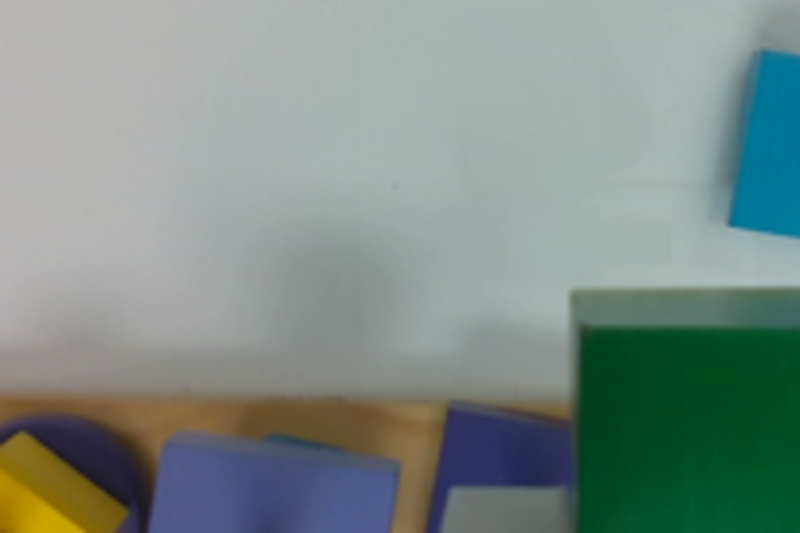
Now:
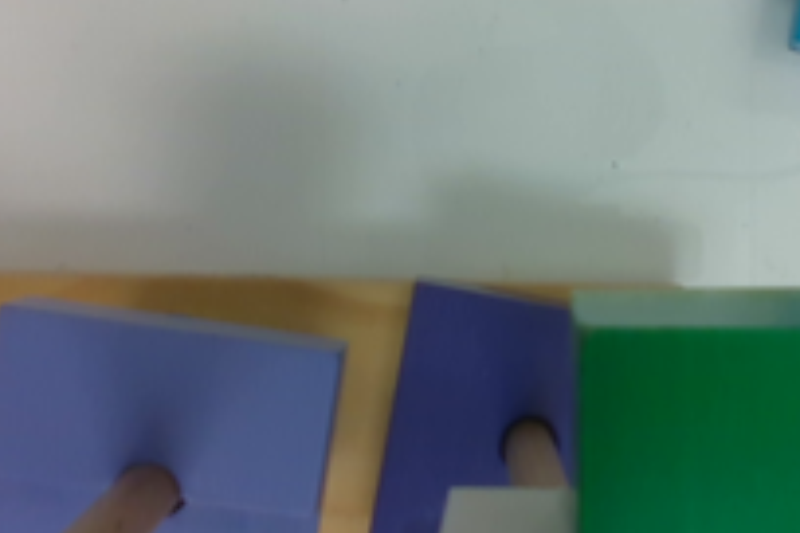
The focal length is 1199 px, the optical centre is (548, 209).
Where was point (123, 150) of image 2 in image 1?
[231, 303]
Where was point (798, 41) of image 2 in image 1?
[733, 223]
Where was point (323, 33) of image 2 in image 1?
[379, 214]
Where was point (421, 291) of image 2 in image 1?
[452, 416]
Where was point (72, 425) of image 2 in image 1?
[213, 524]
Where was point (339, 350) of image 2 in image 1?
[395, 467]
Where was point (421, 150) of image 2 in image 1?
[452, 301]
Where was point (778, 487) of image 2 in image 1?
moved
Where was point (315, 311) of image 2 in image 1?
[373, 426]
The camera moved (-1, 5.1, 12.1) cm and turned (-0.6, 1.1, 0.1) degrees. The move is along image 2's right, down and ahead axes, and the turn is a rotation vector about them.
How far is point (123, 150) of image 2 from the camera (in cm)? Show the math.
Match in image 1: (231, 303)
Lens distortion: small
With the camera's turn undone = (231, 303) rotated by (0.6, -1.1, -0.1) degrees = (207, 291)
Shift in y = 291 - 150 = 141 px
Pixels from centre = 291 - 209 = 82 px
Depth = (focal length * move down - pixels from centre * move ahead) / shift = (1199 * 5.1 - 82 * 12.1) / 141 = (6114.9 - 992.2) / 141 = 5122.7 / 141 = 36.3 cm
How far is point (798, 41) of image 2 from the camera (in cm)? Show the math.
Match in image 1: (733, 223)
Lens distortion: small
With the camera's turn undone = (733, 223) rotated by (0.6, -1.1, -0.1) degrees = (710, 210)
Shift in y = 210 - 41 = 169 px
Pixels from centre = 210 - 209 = 1 px
Depth = (focal length * move down - pixels from centre * move ahead) / shift = (1199 * 5.1 - 1 * 12.1) / 169 = (6114.9 - 12.1) / 169 = 6102.8 / 169 = 36.1 cm
